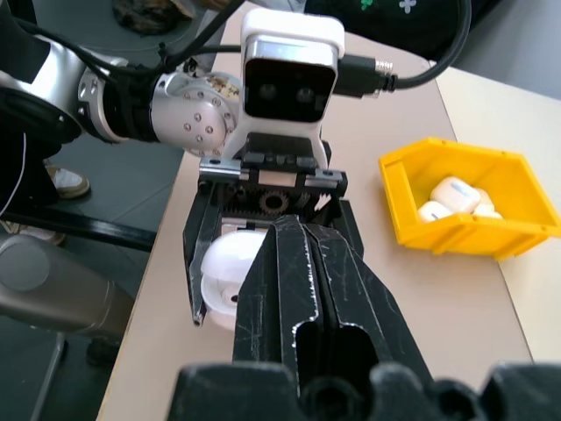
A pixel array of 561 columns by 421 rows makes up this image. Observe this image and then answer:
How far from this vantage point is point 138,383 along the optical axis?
247mm

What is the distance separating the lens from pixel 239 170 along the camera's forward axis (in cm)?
16.1

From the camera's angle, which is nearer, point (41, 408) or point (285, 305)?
point (285, 305)

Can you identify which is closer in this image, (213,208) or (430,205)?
(213,208)

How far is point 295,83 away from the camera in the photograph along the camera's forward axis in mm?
151

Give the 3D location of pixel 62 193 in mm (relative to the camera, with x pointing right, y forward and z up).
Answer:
(-641, 1023, 47)

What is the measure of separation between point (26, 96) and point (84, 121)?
4.0 cm

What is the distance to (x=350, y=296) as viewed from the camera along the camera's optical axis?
6.4 cm

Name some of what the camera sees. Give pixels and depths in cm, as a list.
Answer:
- rounded case (223,262): 13.0 cm

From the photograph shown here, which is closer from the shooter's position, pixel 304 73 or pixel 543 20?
pixel 304 73

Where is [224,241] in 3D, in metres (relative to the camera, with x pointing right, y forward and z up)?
(-0.020, 0.136, -0.013)

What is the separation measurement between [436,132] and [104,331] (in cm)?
57.0

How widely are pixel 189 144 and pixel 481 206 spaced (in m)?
0.340

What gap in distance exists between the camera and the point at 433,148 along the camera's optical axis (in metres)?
0.379

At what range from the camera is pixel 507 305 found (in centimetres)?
38.3

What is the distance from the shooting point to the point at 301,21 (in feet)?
0.478

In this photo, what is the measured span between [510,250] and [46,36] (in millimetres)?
487

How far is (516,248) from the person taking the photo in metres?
0.382
